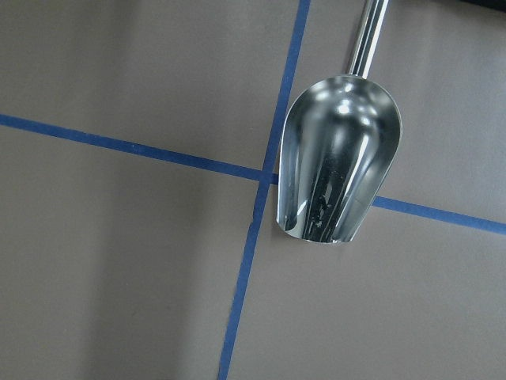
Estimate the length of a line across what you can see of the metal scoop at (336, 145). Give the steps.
Real span ≈ 17.8 cm
Edges: (301, 238), (379, 34)
Apparent span = √((379 − 301)² + (238 − 34)²) = 218 px
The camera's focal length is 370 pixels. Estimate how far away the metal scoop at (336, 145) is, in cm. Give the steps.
Distance = focal length × real span ÷ apparent span = 370 × 17.8 ÷ 218 = 30.2 cm
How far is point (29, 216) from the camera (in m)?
0.333
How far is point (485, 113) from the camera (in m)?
0.337
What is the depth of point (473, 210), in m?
0.338
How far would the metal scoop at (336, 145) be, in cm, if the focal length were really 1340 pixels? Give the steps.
Distance = focal length × real span ÷ apparent span = 1340 × 17.8 ÷ 218 = 109.4 cm
